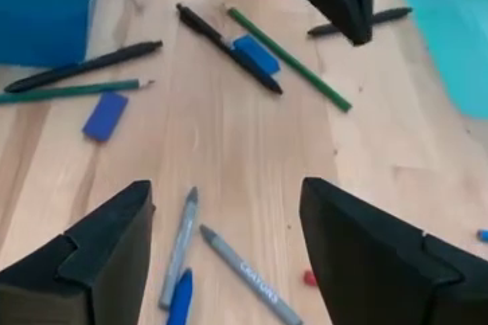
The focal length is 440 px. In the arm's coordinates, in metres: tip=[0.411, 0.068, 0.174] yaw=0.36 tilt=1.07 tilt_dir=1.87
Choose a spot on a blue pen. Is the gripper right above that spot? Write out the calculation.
Blue pen: pixel (178, 306)
Going straight down, the gripper lands: below the image
Gap right in the image ≈ 0.004 m
Gap up in the image ≈ 0.027 m
Image right, in the arm's axes = (cos(yaw), sin(yaw)) = (cos(0.36), sin(0.36)) = (0.936, 0.352)
Image up, in the arm's axes = (-sin(yaw), cos(yaw)) = (-0.352, 0.936)
Move = gap right × image right + gap up × image up = 0.004 × (0.936, 0.352) + 0.027 × (-0.352, 0.936) = (-0.006, 0.027) m
Goal = tip + move = (0.411, 0.068) + (-0.006, 0.027) = (0.405, 0.095) m
Distance to move = √((-0.006)² + 0.027²) = 0.028 m
Lined up (within 0.02 m)? 0.028 ≥ 0.02, so no
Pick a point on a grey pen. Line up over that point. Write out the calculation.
Grey pen: pixel (249, 275)
Going straight down, the gripper lands: below the image
Gap right in the image ≈ 0.051 m
Gap up in the image ≈ 0.049 m
Image right, in the arm's axes = (cos(yaw), sin(yaw)) = (cos(0.36), sin(0.36)) = (0.936, 0.352)
Image up, in the arm's axes = (-sin(yaw), cos(yaw)) = (-0.352, 0.936)
Move = gap right × image right + gap up × image up = 0.051 × (0.936, 0.352) + 0.049 × (-0.352, 0.936) = (0.030, 0.064) m
Goal = tip + move = (0.411, 0.068) + (0.030, 0.064) = (0.441, 0.132) m
Distance to move = √(0.030² + 0.064²) = 0.071 m
Lined up before the move (within 0.02 m)? 0.071 ≥ 0.02, so no
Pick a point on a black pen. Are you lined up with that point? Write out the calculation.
Black pen: pixel (89, 67)
Going straight down, the gripper lands: below the image
Gap right in the image ≈ -0.075 m
Gap up in the image ≈ 0.223 m
Image right, in the arm's axes = (cos(yaw), sin(yaw)) = (cos(0.36), sin(0.36)) = (0.936, 0.352)
Image up, in the arm's axes = (-sin(yaw), cos(yaw)) = (-0.352, 0.936)
Move = gap right × image right + gap up × image up = -0.075 × (0.936, 0.352) + 0.223 × (-0.352, 0.936) = (-0.149, 0.182) m
Goal = tip + move = (0.411, 0.068) + (-0.149, 0.182) = (0.262, 0.250) m
Distance to move = √((-0.149)² + 0.182²) = 0.235 m
Lined up (within 0.02 m)? 0.235 ≥ 0.02, so no
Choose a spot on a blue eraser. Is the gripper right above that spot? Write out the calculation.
Blue eraser: pixel (104, 116)
Going straight down, the gripper lands: below the image
Gap right in the image ≈ -0.057 m
Gap up in the image ≈ 0.170 m
Image right, in the arm's axes = (cos(yaw), sin(yaw)) = (cos(0.36), sin(0.36)) = (0.936, 0.352)
Image up, in the arm's axes = (-sin(yaw), cos(yaw)) = (-0.352, 0.936)
Move = gap right × image right + gap up × image up = -0.057 × (0.936, 0.352) + 0.170 × (-0.352, 0.936) = (-0.113, 0.139) m
Goal = tip + move = (0.411, 0.068) + (-0.113, 0.139) = (0.298, 0.207) m
Distance to move = √((-0.113)² + 0.139²) = 0.179 m
Lined up (within 0.02 m)? 0.179 ≥ 0.02, so no
